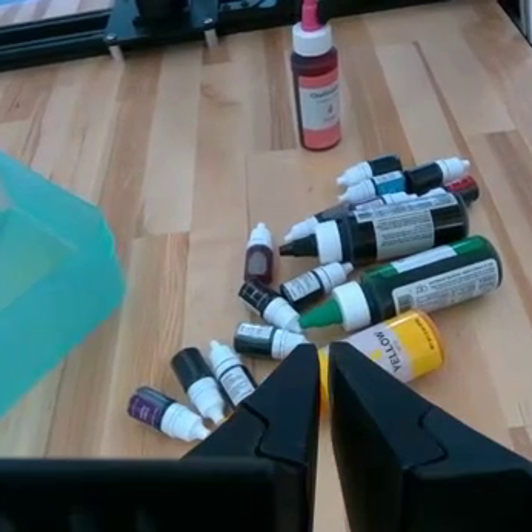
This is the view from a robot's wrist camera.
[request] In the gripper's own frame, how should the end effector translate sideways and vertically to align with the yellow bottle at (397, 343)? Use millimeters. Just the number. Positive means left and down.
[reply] (-50, 63)
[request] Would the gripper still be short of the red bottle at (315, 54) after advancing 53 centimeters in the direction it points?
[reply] nope
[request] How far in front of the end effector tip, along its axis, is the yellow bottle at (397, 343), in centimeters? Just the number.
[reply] 13.6
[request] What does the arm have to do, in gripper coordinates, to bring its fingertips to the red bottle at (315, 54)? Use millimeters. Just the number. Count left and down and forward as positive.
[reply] (-14, -87, 292)
